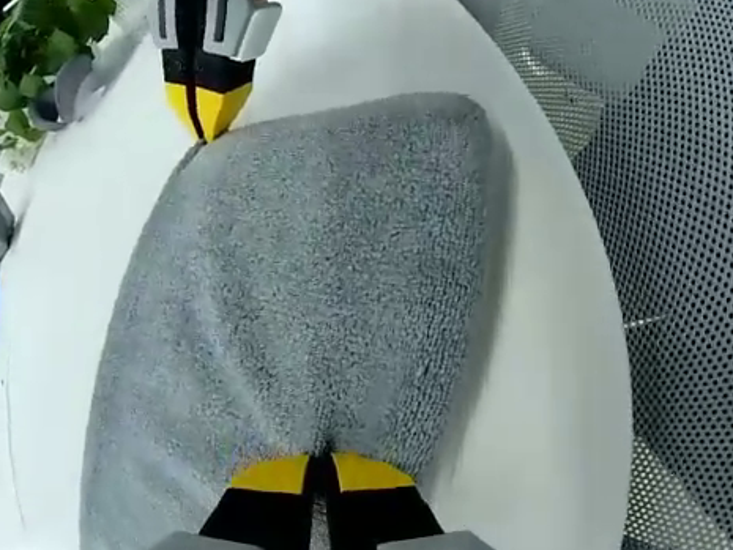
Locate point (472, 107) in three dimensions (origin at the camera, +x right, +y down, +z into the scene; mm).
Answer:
(49, -76, 133)

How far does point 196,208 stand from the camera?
0.505ft

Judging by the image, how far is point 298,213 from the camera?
0.14 m

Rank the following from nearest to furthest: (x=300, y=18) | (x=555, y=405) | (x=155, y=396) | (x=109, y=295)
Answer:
1. (x=555, y=405)
2. (x=155, y=396)
3. (x=109, y=295)
4. (x=300, y=18)

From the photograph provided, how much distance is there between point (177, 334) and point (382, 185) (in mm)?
114

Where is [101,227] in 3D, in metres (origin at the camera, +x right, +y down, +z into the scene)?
(-0.210, -0.044, 0.205)

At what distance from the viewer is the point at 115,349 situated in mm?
144

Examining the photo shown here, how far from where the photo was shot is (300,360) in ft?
0.39

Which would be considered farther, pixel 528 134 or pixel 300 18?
pixel 300 18

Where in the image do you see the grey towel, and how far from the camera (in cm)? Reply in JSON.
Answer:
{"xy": [298, 282], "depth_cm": 12.9}

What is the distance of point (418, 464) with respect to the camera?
101mm

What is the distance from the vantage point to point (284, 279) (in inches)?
5.14

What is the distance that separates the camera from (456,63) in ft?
0.54

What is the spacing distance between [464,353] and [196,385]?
11.1 centimetres

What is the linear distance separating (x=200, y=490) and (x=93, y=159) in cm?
34.2

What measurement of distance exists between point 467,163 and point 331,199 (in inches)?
2.25

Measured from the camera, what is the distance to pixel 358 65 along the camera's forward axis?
0.18m
